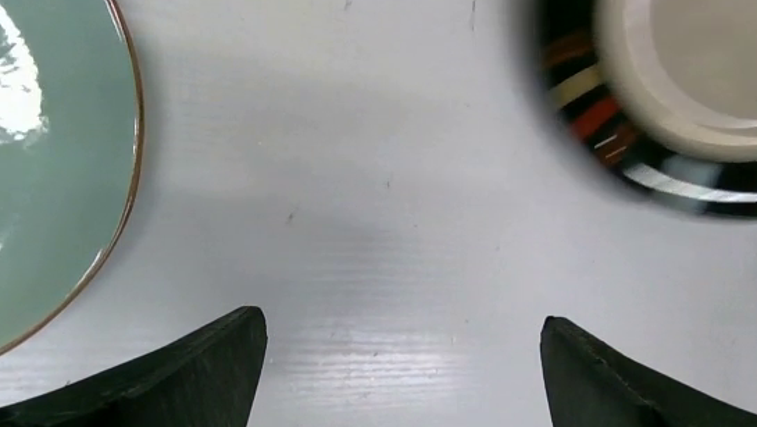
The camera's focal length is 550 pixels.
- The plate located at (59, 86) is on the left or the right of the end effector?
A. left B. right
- A
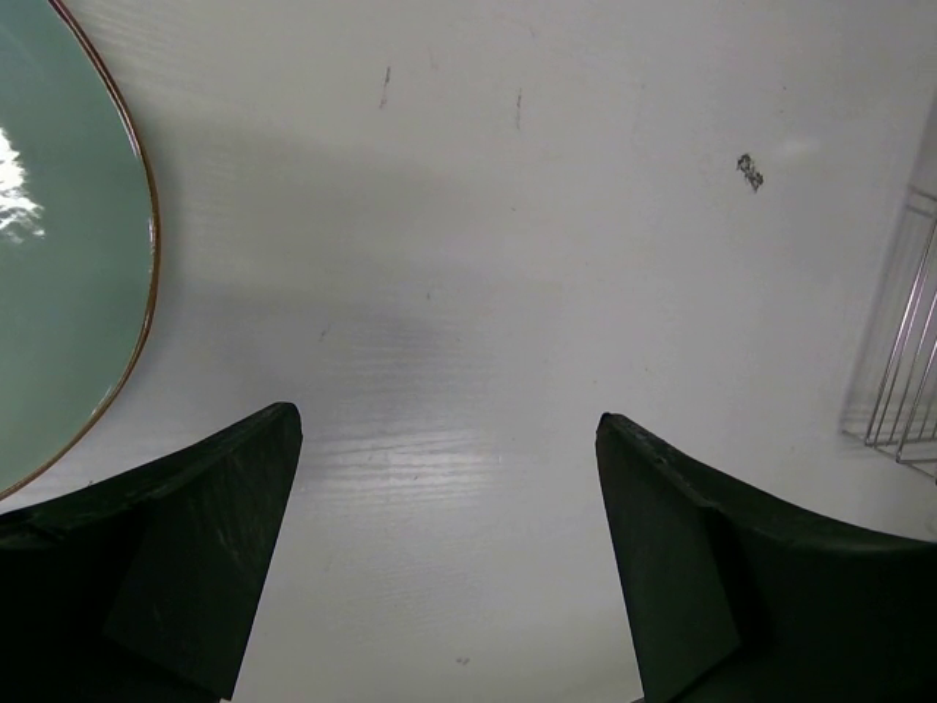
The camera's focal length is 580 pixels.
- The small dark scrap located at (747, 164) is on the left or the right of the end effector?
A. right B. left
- A
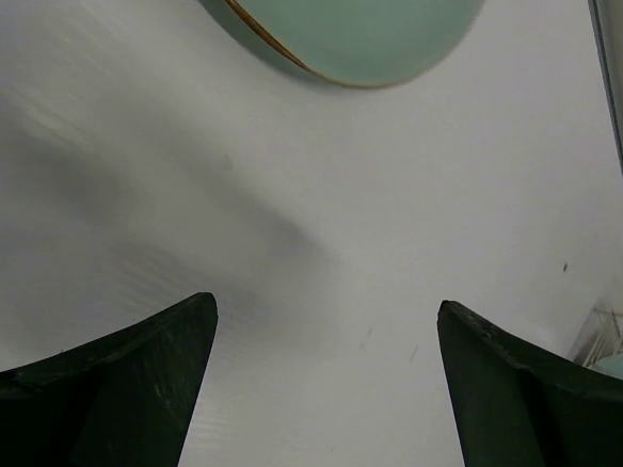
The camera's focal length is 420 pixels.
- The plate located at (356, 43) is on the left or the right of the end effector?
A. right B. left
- A
